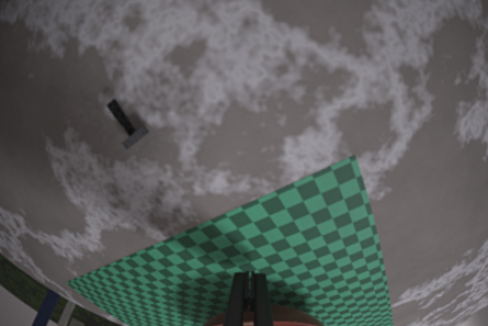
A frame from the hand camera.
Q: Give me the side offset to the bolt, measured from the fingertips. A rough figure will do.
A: 2 in to the left
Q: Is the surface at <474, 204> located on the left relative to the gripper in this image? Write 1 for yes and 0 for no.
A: 0
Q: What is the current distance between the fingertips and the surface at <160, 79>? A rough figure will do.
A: 4 in
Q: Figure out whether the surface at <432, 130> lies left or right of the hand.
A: right
